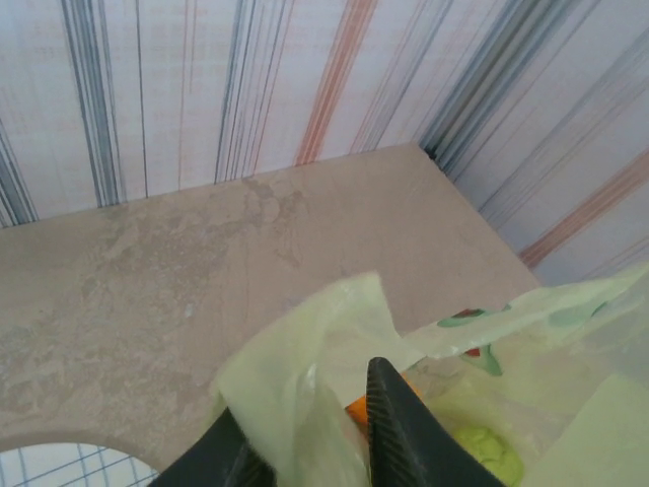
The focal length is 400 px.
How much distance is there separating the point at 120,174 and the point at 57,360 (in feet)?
0.634

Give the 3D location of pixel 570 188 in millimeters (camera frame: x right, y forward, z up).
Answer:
(375, 587, 79)

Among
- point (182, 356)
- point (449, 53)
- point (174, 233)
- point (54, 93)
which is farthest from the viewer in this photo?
point (449, 53)

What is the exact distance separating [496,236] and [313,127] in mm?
336

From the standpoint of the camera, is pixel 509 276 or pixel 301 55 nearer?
pixel 301 55

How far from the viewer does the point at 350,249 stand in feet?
1.695

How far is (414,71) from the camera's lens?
0.551 m

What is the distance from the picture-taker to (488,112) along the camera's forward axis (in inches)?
25.67

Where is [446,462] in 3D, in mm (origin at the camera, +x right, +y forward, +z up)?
(18, 55, -31)

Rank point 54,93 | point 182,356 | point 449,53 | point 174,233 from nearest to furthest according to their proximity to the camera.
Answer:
point 54,93 < point 182,356 < point 174,233 < point 449,53

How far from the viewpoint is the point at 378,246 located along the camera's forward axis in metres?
0.535

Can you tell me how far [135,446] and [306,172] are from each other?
39.3 cm

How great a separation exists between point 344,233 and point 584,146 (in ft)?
1.202

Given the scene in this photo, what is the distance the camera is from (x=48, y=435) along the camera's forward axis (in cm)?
30.6

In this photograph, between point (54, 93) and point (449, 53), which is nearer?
point (54, 93)

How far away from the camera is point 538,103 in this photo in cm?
58.6

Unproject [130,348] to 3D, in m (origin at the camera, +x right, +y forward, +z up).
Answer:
(-0.176, 0.363, -0.099)

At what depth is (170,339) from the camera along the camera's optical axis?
1.243 feet

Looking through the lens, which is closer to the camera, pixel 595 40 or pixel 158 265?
pixel 158 265

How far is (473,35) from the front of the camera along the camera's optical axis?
0.555 m

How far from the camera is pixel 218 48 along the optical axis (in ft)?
1.201

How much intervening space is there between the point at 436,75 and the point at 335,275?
343mm

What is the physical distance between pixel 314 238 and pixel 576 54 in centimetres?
43.5
